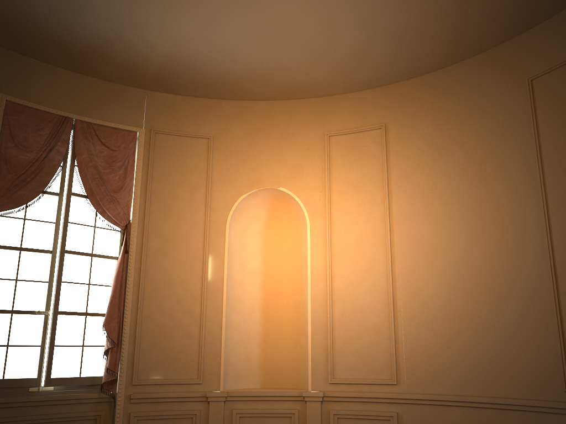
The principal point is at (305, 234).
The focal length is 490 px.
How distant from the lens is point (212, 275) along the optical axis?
5415 mm

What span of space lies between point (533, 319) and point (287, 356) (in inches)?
105

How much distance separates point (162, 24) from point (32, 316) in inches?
122

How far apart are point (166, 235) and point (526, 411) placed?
12.9 feet

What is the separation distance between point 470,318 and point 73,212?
13.6 ft

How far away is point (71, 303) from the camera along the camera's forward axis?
4979 mm

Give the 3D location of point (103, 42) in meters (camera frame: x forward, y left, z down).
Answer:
(4.83, 2.00, -1.89)

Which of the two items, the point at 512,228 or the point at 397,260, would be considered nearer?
the point at 512,228

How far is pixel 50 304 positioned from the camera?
4.92 meters

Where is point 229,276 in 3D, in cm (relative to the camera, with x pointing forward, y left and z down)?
(555, 86, 47)

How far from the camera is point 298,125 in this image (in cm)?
584

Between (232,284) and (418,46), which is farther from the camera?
(232,284)

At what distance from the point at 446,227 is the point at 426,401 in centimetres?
171

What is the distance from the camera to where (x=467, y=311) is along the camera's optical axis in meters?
4.65

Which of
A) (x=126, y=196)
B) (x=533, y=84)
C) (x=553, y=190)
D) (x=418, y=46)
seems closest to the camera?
(x=553, y=190)

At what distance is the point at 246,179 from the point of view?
5.71m

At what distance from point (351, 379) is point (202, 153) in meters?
3.03

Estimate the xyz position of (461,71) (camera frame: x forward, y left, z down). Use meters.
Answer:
(5.14, -1.64, -1.71)

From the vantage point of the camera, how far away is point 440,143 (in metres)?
5.14

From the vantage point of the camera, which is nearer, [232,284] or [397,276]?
[397,276]

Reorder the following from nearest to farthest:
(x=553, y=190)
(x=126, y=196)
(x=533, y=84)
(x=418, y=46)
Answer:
(x=553, y=190), (x=533, y=84), (x=418, y=46), (x=126, y=196)

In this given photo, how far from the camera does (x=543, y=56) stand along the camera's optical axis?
177 inches

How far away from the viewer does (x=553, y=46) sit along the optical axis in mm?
4434
